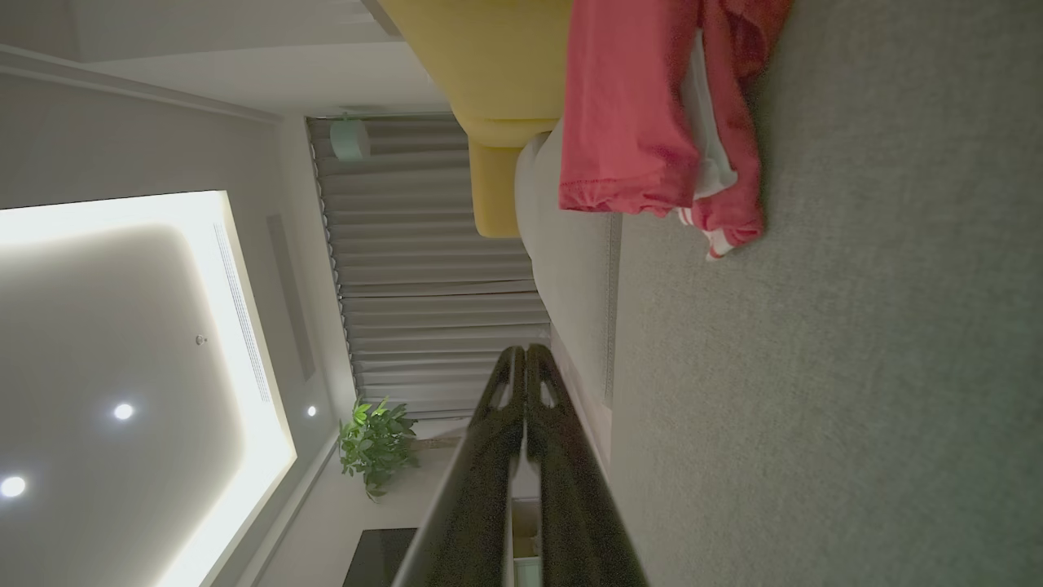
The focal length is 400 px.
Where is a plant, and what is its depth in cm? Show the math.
Location: (375, 441)
Edge pixels: (340, 456), (411, 444)
Span in pixels = sqrt((411 - 340)**2 + (456 - 444)**2) = 72 px
Physical span ~ 59.1 cm
Distance from the camera = focal length * physical span / span in pixels = 400 * 59.1 / 72 = 328.3 cm
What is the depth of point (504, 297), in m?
3.874
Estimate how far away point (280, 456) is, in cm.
313.5
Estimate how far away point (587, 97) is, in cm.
23.4
